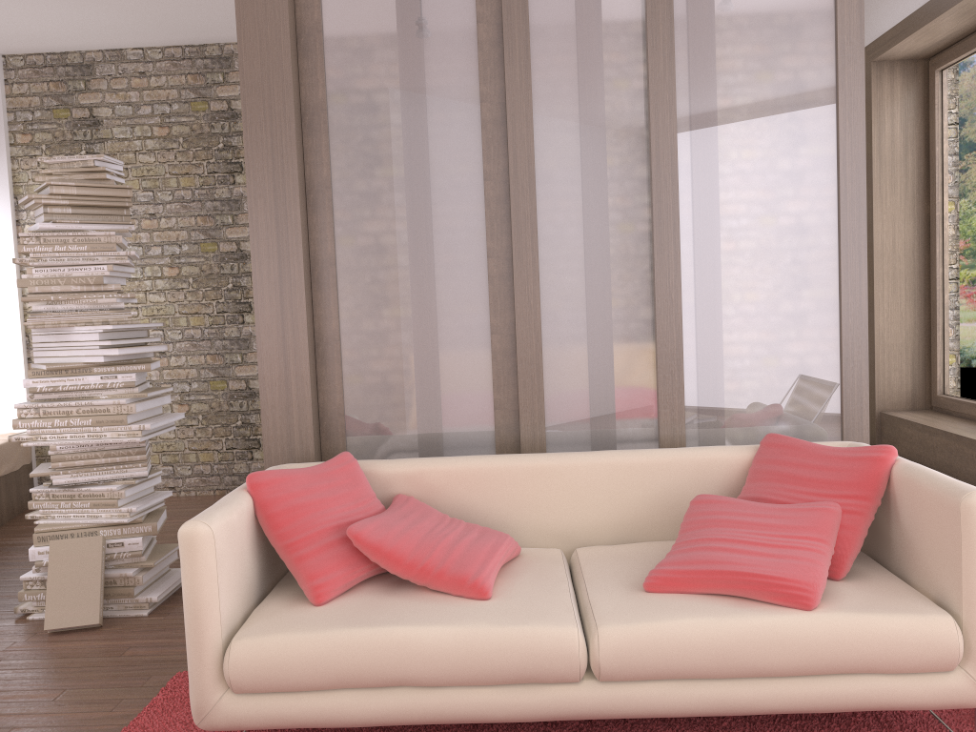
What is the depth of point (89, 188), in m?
3.929
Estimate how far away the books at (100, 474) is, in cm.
399.6
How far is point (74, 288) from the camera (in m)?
3.945
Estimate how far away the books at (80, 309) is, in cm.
397.1
